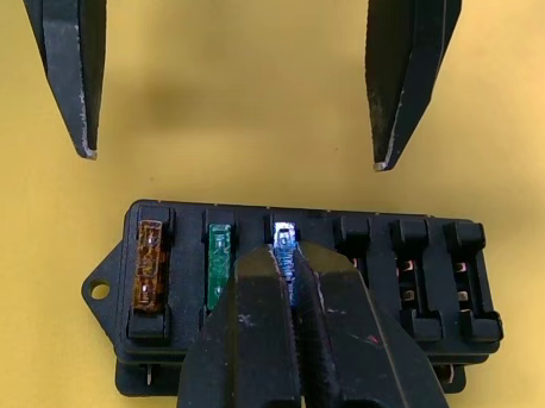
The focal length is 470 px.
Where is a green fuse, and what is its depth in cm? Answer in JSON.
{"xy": [217, 269], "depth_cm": 11.2}
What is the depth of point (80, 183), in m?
0.131
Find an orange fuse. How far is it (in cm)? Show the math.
Position in the image: (149, 269)
Endpoints: (147, 313), (154, 221)
Size in the image = √((154 - 147)² + (313 - 221)²) = 92 px
Physical size ≈ 2.2 cm
Depth = focal length × physical size / size in the image = 470 × 2.2 / 92 = 11.2 cm
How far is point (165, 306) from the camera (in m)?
0.108
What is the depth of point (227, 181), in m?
0.140
